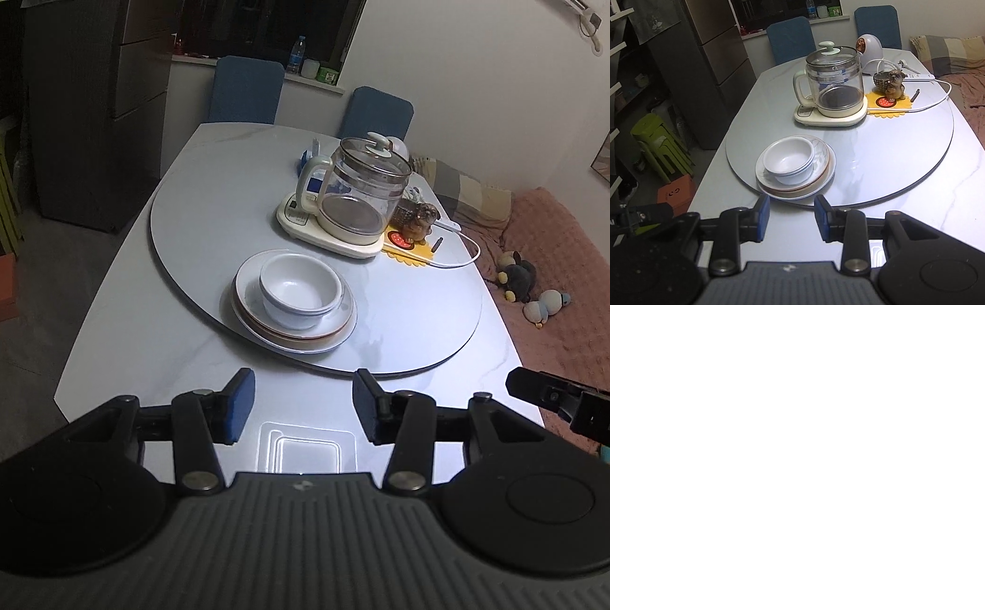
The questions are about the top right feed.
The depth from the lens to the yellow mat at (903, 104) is 70 centimetres.
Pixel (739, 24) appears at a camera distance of 187 centimetres.
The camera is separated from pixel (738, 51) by 182 centimetres.
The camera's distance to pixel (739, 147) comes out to 75 centimetres.
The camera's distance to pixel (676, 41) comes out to 140 centimetres.
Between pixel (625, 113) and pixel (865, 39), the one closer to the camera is pixel (865, 39).
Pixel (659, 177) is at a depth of 193 centimetres.
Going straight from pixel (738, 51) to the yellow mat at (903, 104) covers 160 centimetres.
